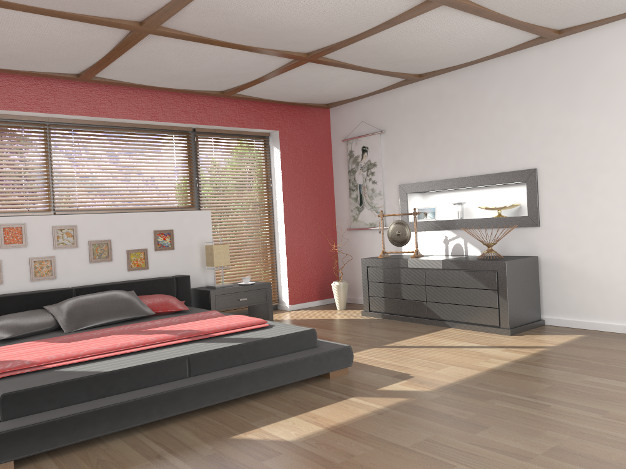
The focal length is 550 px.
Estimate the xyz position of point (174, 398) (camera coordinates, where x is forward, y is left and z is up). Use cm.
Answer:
(285, 71, -84)

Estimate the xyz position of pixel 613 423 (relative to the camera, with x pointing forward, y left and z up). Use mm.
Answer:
(2557, -1389, -871)

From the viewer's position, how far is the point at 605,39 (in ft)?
14.3

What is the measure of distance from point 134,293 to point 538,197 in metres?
3.59

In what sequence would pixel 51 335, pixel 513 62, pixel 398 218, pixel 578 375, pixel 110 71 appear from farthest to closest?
pixel 398 218
pixel 513 62
pixel 110 71
pixel 51 335
pixel 578 375

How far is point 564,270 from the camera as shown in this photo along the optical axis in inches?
185

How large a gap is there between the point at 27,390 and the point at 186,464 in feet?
2.80

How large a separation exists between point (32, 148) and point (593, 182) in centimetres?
480

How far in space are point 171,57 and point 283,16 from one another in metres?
1.19

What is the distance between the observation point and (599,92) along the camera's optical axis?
14.4 feet

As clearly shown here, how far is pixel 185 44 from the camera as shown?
160 inches

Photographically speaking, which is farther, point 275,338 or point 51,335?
point 51,335

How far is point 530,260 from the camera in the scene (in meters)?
4.73

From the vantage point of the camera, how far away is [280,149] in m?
6.44

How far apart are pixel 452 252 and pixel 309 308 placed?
1.88m

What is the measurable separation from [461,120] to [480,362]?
2.62 meters

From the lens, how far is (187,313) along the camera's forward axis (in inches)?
182

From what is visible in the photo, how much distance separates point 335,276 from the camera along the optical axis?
6.93 metres

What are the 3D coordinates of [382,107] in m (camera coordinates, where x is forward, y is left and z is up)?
(6.23, -0.78, 1.43)

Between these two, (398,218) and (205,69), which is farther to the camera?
(398,218)

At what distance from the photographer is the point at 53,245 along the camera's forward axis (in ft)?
15.7

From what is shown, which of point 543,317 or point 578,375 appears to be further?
point 543,317

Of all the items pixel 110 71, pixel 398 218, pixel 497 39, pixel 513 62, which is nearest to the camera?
pixel 497 39
